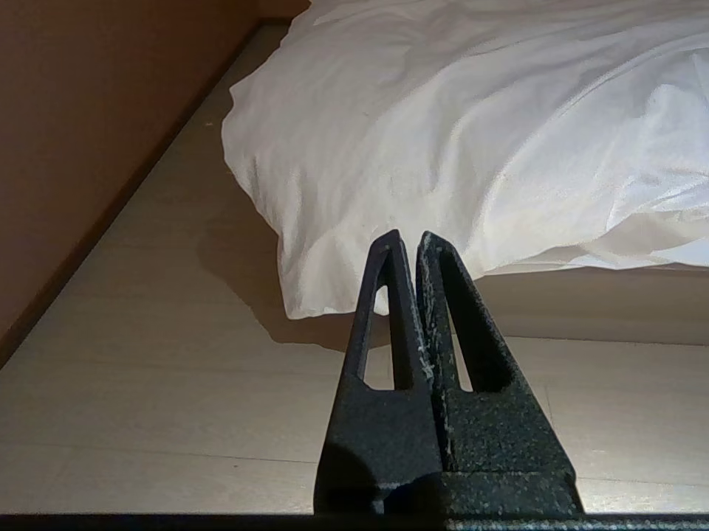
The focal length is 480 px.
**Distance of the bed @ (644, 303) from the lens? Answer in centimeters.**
96.7

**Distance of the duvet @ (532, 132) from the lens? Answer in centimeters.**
64.5

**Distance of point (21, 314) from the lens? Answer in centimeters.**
115.1

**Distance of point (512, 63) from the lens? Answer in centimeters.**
69.4

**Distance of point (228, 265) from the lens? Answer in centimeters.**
129.2

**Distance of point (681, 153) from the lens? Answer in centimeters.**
61.7

